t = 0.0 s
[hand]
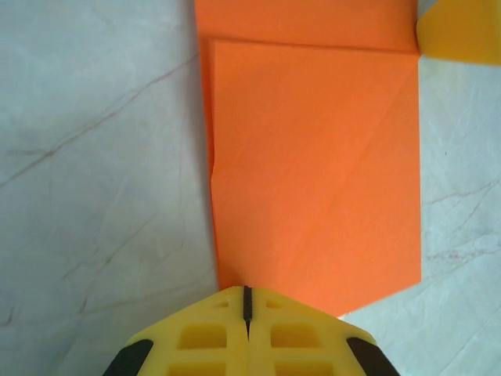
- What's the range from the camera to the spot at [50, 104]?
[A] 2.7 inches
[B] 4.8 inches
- A
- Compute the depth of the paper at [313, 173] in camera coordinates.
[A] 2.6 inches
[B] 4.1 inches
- B
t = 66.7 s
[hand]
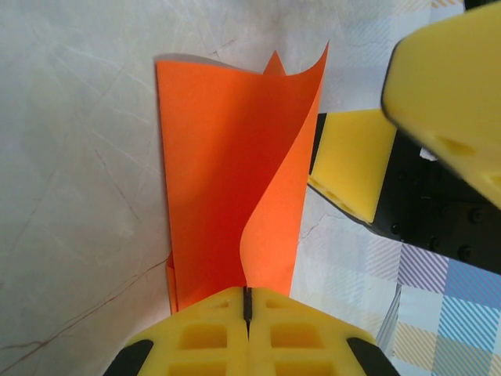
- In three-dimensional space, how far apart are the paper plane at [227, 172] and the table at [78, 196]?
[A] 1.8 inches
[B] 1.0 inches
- A
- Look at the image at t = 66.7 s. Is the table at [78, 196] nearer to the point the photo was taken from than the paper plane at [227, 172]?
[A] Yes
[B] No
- A
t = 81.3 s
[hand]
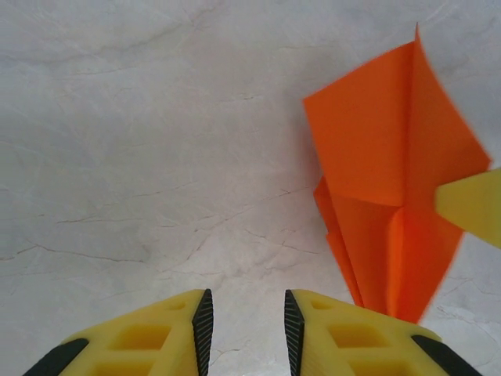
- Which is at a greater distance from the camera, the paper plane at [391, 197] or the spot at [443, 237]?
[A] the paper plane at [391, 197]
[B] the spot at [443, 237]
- A
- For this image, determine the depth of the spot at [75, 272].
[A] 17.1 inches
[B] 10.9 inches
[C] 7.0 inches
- C
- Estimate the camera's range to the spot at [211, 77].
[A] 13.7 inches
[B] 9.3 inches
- B
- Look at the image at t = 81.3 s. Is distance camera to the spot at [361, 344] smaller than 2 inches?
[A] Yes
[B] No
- B
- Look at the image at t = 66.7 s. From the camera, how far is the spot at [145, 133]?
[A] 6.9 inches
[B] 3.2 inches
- B
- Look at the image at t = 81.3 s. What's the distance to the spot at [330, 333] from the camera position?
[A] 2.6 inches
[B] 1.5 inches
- A
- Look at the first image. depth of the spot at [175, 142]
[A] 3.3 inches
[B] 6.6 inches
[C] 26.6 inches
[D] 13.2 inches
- A
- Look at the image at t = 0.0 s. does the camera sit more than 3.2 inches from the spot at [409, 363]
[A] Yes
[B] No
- A
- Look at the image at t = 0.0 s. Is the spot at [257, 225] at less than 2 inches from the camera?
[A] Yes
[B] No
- B
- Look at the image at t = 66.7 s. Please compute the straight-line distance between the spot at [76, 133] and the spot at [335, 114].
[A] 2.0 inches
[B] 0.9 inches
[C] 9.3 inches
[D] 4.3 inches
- D
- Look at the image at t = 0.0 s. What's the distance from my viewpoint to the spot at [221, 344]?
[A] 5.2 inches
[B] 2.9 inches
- B
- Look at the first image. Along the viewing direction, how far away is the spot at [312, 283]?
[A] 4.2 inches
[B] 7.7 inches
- A
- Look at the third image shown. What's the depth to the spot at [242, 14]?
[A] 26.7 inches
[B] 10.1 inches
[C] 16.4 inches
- B
